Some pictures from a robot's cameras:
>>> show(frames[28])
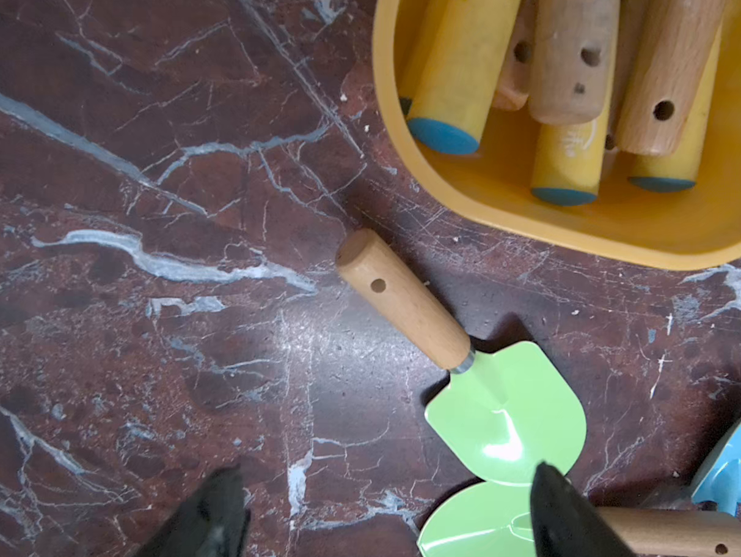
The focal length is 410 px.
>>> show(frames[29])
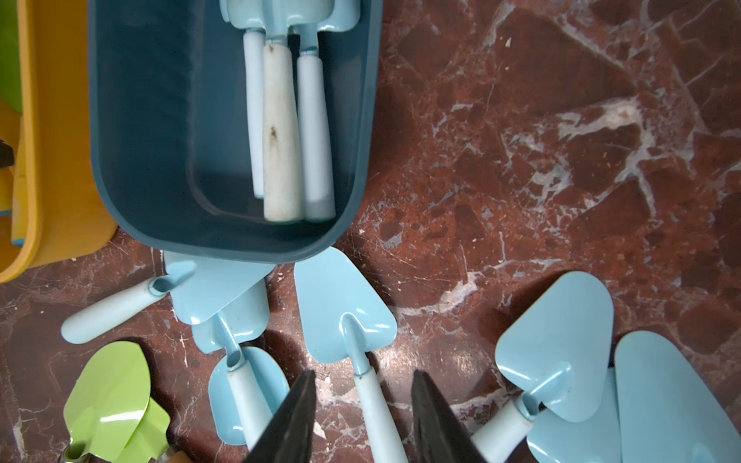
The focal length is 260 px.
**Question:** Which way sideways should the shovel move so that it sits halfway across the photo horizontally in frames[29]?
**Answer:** left

